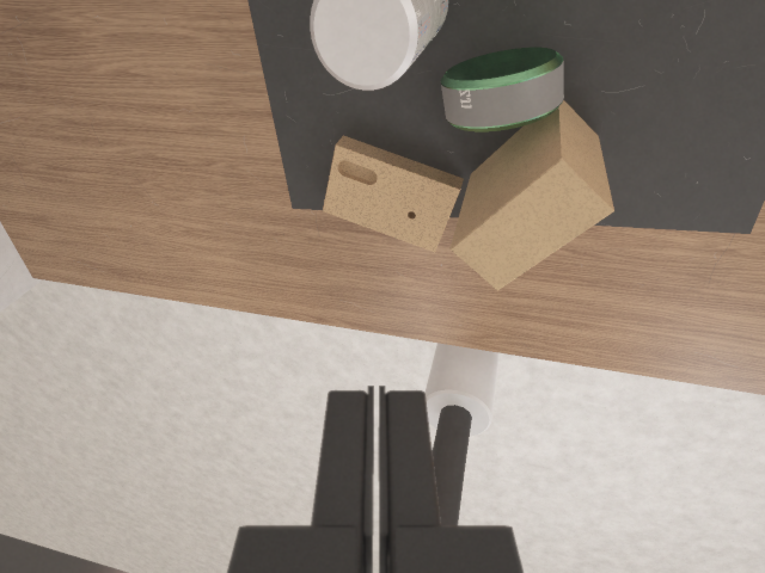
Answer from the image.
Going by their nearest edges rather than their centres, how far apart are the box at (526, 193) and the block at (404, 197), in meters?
0.008 m
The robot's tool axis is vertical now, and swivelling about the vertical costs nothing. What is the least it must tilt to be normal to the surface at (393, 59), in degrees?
0°
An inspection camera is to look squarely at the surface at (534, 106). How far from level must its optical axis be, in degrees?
56°
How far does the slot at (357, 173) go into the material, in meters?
0.007 m
